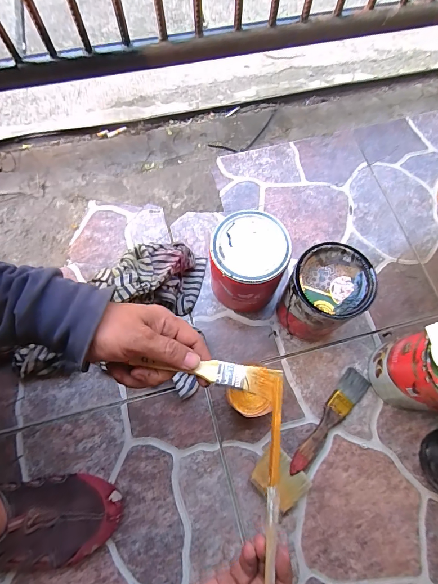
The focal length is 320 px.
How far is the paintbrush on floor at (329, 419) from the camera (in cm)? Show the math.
Opposite edges: (360, 373), (291, 475)
Real size ≈ 17.3 cm
Apparent size = √((360 - 291)² + (475 - 373)²) = 123 px
Depth = focal length × real size / apparent size = 320 × 17.3 / 123 = 45.0 cm
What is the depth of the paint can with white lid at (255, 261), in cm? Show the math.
Opposite edges: (250, 210), (250, 313)
Real size ≈ 15.4 cm
Apparent size = 313 - 210 = 103 px
Depth = focal length × real size / apparent size = 320 × 15.4 / 103 = 47.8 cm
